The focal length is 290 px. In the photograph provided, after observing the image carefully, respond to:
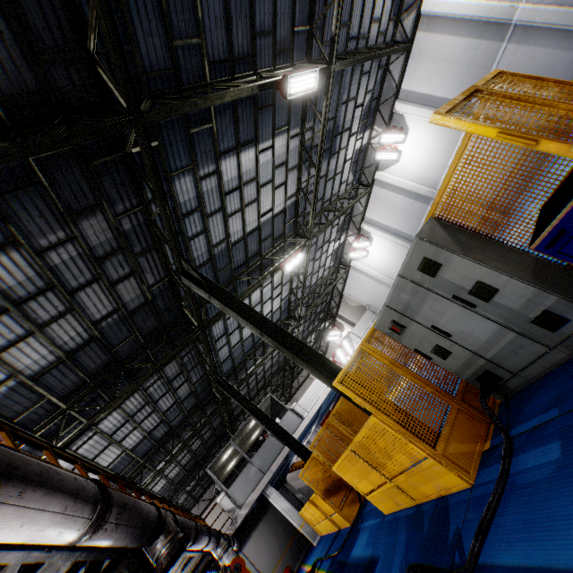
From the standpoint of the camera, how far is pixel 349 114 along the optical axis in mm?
14844

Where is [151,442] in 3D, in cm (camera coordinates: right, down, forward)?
(-690, 800, 1467)

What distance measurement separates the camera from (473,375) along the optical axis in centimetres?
446

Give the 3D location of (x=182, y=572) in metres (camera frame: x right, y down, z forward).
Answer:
(-3.15, 8.64, 8.66)

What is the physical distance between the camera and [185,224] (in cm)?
963

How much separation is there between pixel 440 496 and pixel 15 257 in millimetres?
9451

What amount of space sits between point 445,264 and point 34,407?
11080mm

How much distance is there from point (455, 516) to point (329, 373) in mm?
3327

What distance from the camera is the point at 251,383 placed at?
22328 millimetres

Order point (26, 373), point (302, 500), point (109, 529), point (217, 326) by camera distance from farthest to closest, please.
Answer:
point (302, 500) → point (217, 326) → point (26, 373) → point (109, 529)

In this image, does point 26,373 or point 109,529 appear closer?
point 109,529

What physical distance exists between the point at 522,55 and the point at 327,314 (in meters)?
23.7

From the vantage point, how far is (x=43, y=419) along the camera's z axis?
28.9 ft

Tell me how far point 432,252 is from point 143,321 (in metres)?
9.70

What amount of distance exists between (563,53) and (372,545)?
60.7ft

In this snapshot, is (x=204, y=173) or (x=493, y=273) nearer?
(x=493, y=273)

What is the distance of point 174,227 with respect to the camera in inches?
309

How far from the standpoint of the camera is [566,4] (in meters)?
10.8

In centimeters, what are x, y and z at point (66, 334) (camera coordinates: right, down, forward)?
(-620, 135, 809)

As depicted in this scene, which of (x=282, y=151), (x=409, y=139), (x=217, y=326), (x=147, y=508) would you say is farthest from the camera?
(x=409, y=139)

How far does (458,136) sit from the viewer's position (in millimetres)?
15195

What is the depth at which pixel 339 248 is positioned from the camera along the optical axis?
952 inches

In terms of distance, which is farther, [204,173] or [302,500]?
[302,500]
